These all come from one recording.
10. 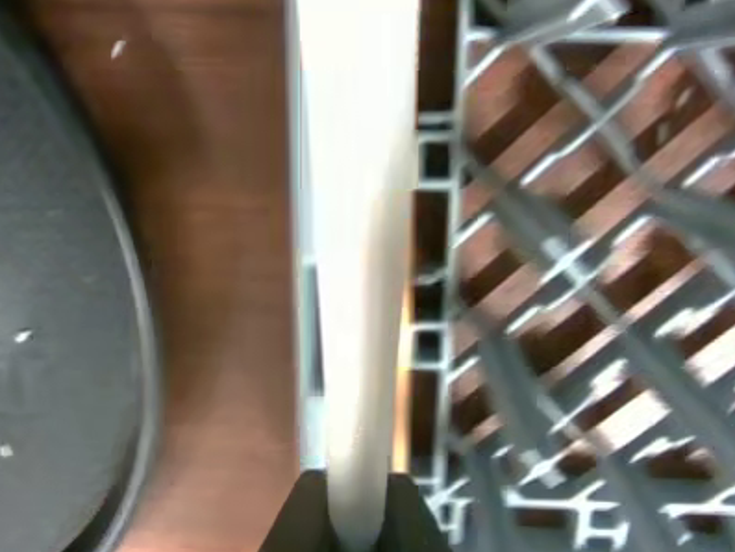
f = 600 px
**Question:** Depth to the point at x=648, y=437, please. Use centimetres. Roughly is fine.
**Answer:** 24 cm.

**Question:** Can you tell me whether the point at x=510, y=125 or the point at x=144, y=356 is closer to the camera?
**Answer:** The point at x=510, y=125.

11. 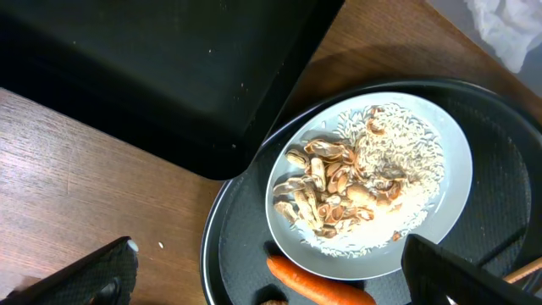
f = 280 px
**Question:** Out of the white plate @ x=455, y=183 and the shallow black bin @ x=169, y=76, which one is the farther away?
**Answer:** The white plate.

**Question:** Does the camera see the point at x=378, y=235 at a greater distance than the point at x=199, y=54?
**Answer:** Yes.

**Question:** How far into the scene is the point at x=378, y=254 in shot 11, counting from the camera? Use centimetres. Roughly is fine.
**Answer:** 29 cm.

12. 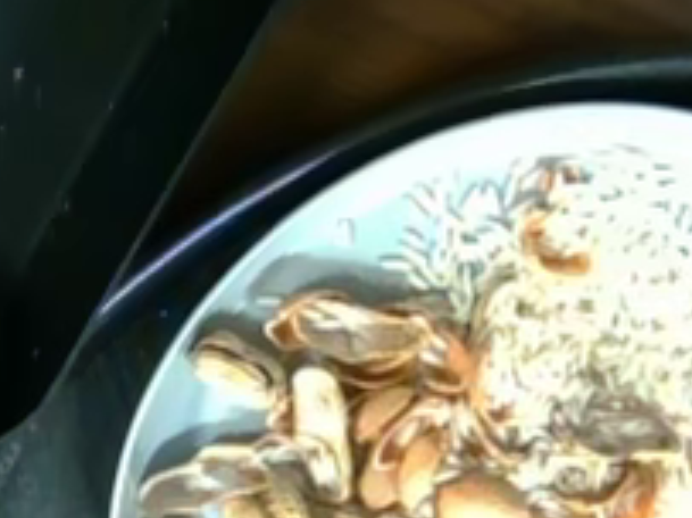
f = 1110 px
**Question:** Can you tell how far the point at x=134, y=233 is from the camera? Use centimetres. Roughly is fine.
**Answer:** 20 cm.

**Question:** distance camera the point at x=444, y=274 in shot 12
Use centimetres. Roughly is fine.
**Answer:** 24 cm.

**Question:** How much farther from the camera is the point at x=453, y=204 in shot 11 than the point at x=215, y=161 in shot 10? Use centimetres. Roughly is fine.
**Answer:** 4 cm.

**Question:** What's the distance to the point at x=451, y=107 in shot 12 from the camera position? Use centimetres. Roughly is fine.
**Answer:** 23 cm.

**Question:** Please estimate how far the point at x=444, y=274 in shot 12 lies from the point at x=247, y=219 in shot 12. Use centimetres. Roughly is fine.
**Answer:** 4 cm.

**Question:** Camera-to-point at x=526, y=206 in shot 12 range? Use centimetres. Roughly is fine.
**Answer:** 24 cm.

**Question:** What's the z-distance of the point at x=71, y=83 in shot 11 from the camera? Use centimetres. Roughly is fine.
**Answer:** 21 cm.

